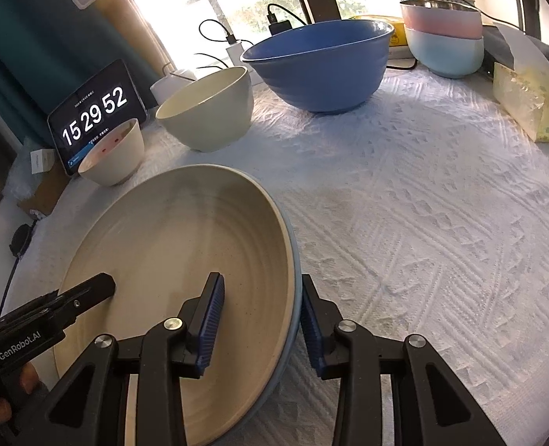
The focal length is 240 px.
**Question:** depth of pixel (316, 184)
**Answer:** Around 0.180m.

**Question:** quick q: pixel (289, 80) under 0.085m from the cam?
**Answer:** No

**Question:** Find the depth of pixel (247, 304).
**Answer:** It's 0.120m away.

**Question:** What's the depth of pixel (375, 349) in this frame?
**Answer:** The camera is 0.065m from pixel (375, 349).

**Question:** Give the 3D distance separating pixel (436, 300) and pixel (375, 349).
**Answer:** ~0.066m

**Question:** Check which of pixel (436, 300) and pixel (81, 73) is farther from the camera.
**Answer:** My answer is pixel (81, 73).

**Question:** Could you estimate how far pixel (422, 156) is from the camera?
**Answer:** Around 0.161m.

